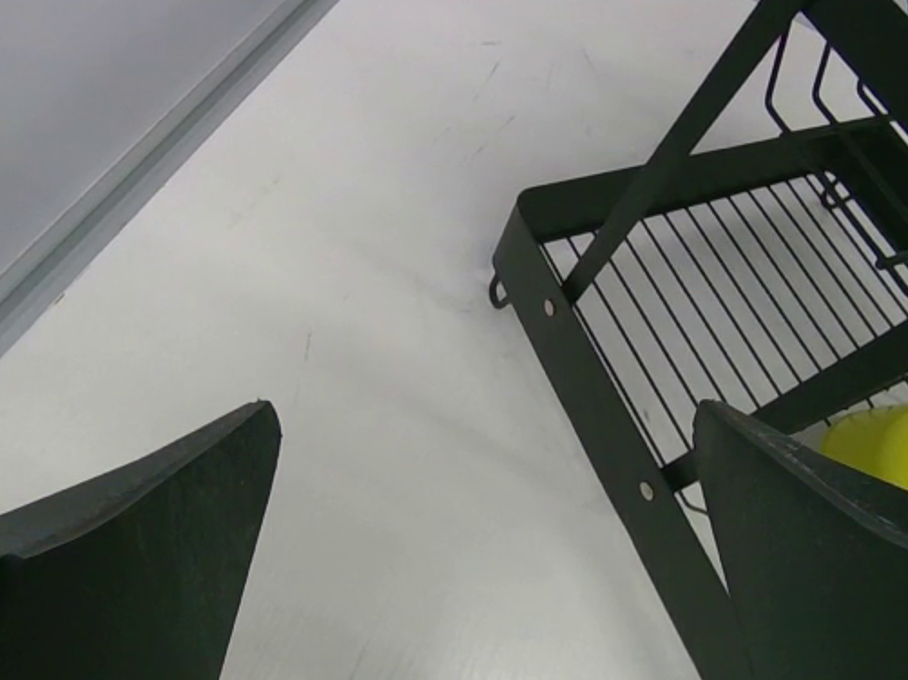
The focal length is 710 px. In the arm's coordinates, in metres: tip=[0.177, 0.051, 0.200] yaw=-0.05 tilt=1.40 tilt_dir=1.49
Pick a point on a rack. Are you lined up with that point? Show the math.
Rack: at (859, 258)
Going straight down, the gripper lands at: (393, 585)
Offset right in the picture ≈ 0.306 m
Offset up in the picture ≈ 0.229 m
Picture right, in the arm's axes = (cos(yaw), sin(yaw)) = (cos(-0.05), sin(-0.05)) = (0.999, -0.050)
Picture up, in the arm's axes = (-sin(yaw), cos(yaw)) = (0.050, 0.999)
Move = offset right · picture right + offset up · picture up = 0.306 · (0.999, -0.050) + 0.229 · (0.050, 0.999) = (0.317, 0.213) m
Goal = tip + move = (0.177, 0.051) + (0.317, 0.213) = (0.494, 0.264) m
Length of the move = √(0.317² + 0.213²) = 0.382 m
Lined up (within 0.02 m)? 0.382 ≥ 0.02, so no
